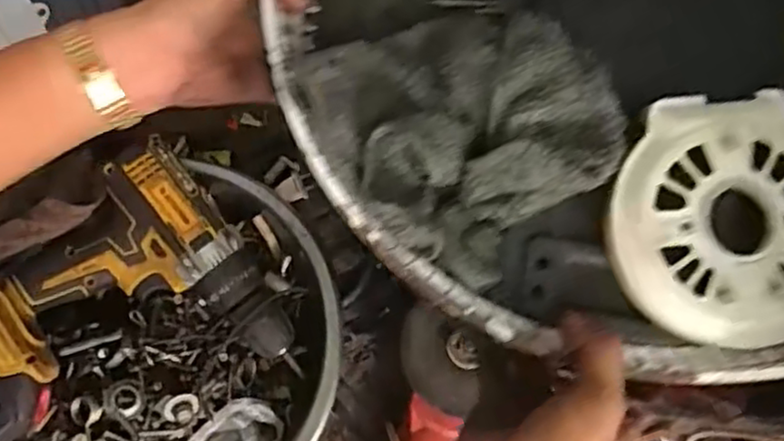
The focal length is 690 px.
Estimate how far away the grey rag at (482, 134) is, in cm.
35.4
